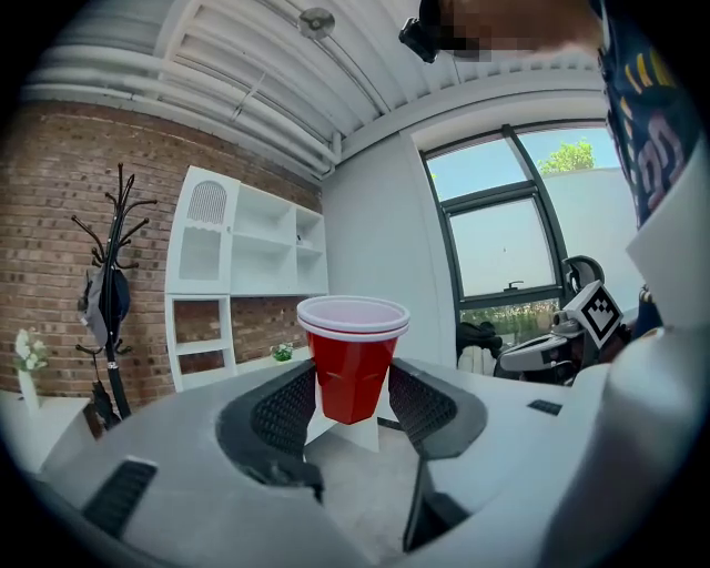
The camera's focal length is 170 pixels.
[request] Does pixel (435, 152) lie beyond 100 in of the camera? Return JSON.
[reply] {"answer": false}
[request] Does the cup at (353, 358) lie beyond 5.6 in of the camera? Return JSON.
[reply] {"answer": false}
[request] Does pixel (427, 324) lie beyond 20 in of the camera? Return JSON.
[reply] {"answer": true}
[request] Does pixel (392, 186) lie beyond 20 in of the camera? Return JSON.
[reply] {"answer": true}
